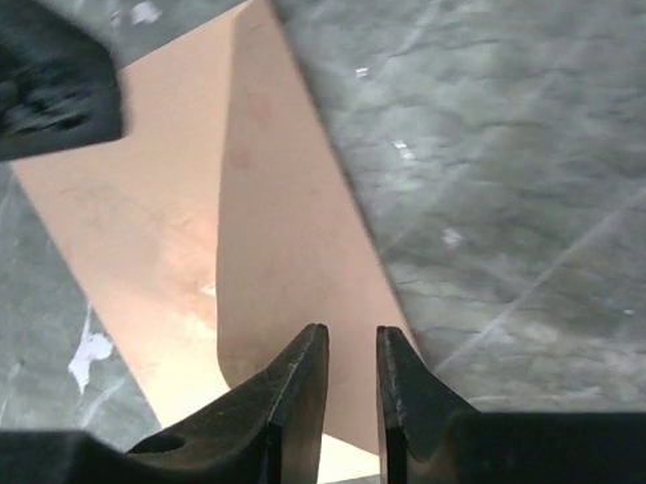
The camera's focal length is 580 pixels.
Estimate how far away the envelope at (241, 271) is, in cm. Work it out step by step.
True size ~ 16.1 cm
Edge pixels: (130, 66), (354, 477)
Size in pixels = sqrt((354 - 130)**2 + (477 - 66)**2) = 468 px
Distance from the camera = focal length * true size / size in pixels = 580 * 16.1 / 468 = 20.0 cm
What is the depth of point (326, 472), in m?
0.220
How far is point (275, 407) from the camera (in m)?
0.090
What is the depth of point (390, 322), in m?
0.188
